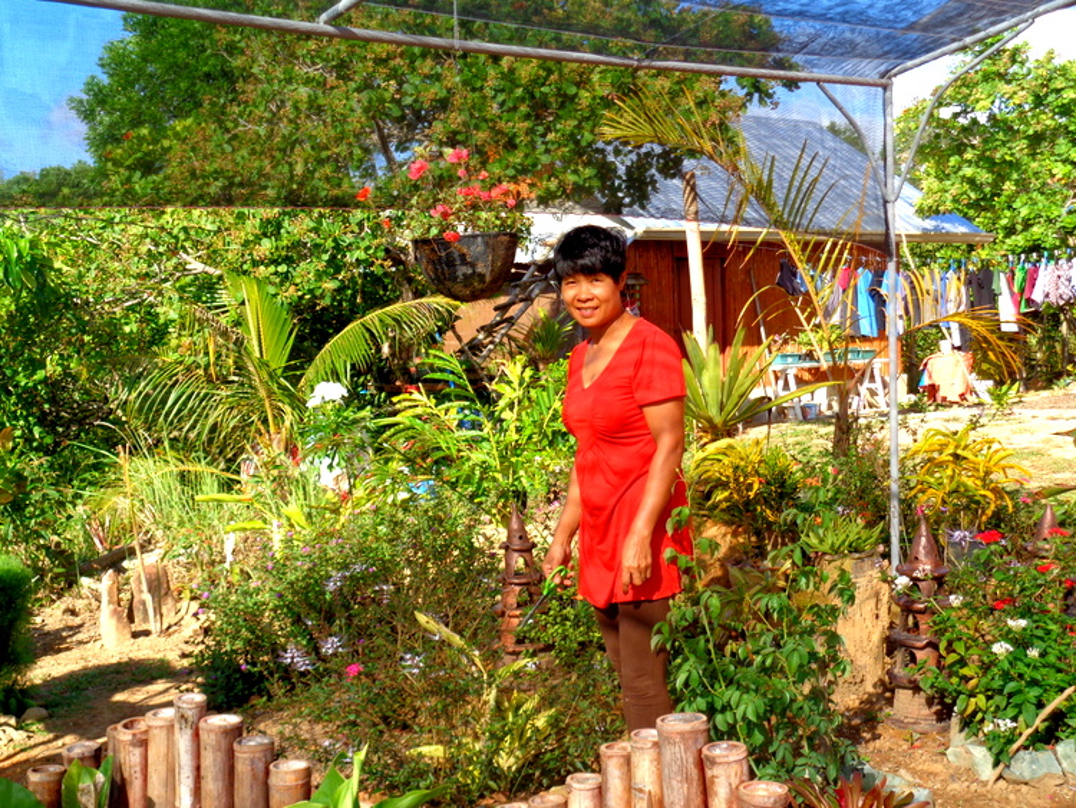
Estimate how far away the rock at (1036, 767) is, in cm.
363.3
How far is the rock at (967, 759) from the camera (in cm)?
376.6
